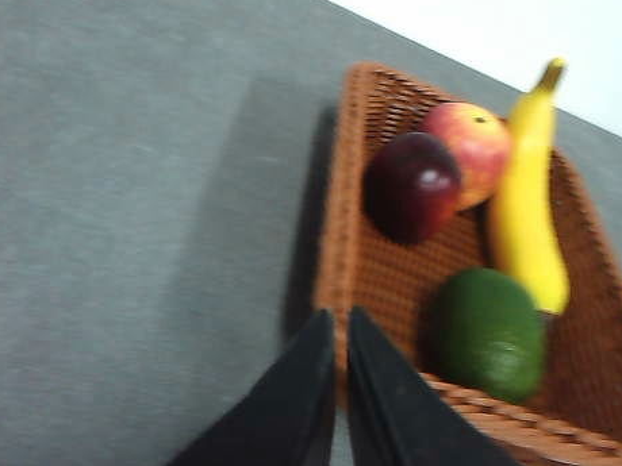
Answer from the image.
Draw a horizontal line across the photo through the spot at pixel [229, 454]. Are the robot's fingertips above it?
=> Yes.
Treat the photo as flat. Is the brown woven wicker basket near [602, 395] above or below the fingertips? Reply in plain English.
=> The brown woven wicker basket near [602, 395] appears below the fingertips in the photo.
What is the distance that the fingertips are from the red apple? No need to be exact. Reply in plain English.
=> Something like 295 mm.
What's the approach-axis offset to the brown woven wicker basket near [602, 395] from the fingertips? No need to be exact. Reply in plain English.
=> 162 mm forward.
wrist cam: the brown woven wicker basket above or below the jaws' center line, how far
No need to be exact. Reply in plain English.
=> I'd say 152 mm down.
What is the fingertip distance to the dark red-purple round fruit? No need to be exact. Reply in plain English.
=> It measures 240 mm.
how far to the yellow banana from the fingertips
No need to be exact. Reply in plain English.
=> The yellow banana is 304 mm away.
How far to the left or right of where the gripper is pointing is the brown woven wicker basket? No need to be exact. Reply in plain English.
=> 138 mm to the right, more or less.
